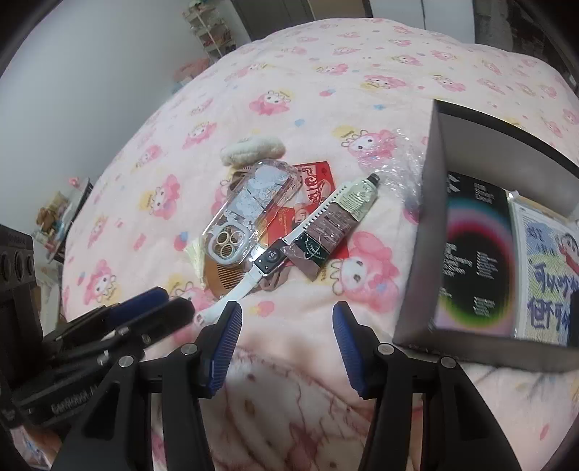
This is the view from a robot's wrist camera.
Operator: Compute the depth of point x=282, y=98 in camera coordinates. [inches] Answer in JSON.
Robot: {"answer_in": 14.6}
Operator: Taking depth into account, what's the distance between the cream scrunchie @ x=253, y=151 and the pink cartoon-print blanket @ x=181, y=145? [inches] Answer in JSON.
Robot: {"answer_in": 8.9}
Operator: Distance between the white-strapped watch @ x=269, y=259 and the brown comb @ x=221, y=279 please
[inches] Answer in JSON.
Robot: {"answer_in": 2.7}
Operator: How far off is point x=446, y=346 from whoever took this picture? [inches] Answer in JSON.
Robot: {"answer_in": 4.5}
Operator: Please report the distance between the lens and the pink cartoon-print blanket @ x=181, y=145. [inches] Answer in JSON.
Robot: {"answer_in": 16.1}
